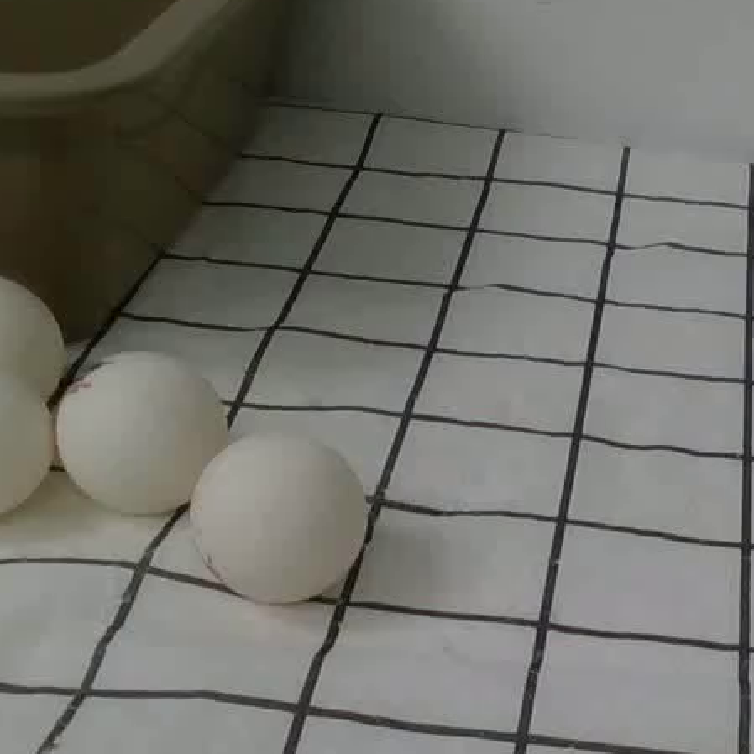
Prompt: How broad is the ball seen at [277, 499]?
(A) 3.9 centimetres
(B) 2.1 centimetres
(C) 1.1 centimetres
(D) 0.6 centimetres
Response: (A) 3.9 centimetres

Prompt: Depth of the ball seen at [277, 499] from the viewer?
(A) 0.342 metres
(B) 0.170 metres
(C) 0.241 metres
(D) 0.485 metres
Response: (A) 0.342 metres

